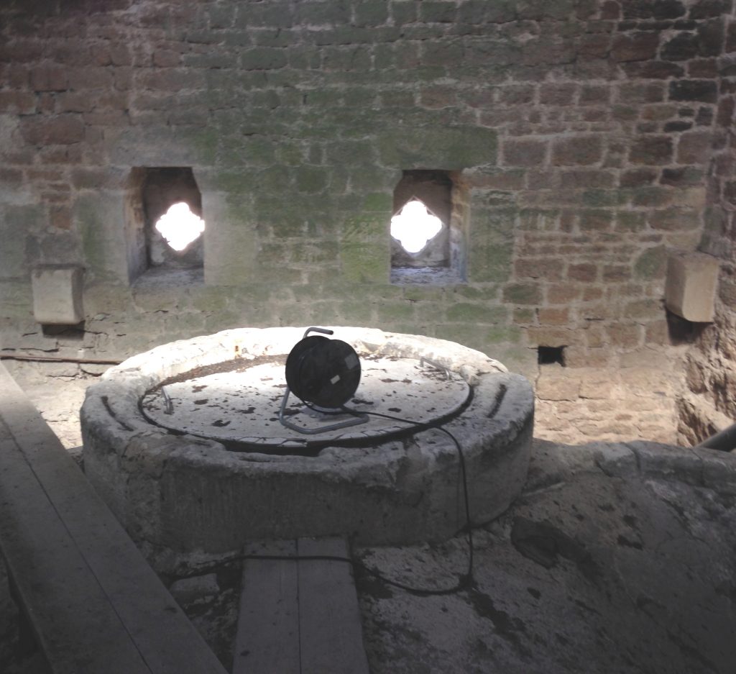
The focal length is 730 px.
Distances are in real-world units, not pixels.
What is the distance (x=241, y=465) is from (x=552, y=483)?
1.51m

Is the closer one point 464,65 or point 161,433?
point 161,433

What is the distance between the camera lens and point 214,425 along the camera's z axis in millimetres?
3029

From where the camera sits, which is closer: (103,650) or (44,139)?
(103,650)

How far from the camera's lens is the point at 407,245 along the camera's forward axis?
19.1ft

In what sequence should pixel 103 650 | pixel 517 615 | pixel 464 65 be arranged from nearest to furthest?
pixel 103 650 → pixel 517 615 → pixel 464 65

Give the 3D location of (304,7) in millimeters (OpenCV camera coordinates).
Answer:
(-434, -2246, 5012)

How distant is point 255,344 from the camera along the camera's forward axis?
416 cm

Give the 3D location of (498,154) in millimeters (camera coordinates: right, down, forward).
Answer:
(915, -1281, 5152)

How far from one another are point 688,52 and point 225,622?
469 cm

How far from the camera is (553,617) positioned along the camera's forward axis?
2531mm

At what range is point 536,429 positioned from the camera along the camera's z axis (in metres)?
5.53

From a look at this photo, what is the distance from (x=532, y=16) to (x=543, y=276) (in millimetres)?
1772

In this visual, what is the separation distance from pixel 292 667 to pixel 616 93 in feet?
14.4

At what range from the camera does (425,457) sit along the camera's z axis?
274 centimetres

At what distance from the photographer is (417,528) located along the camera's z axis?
278 centimetres

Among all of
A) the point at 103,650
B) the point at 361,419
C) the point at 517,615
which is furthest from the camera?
the point at 361,419

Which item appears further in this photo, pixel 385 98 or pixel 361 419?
pixel 385 98

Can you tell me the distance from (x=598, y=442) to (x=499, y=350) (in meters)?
1.79

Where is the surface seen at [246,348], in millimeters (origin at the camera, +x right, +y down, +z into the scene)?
(-682, 65, 4137)

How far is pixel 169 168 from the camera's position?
225 inches

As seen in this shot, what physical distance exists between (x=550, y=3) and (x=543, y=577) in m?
3.88

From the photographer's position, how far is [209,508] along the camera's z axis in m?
2.65
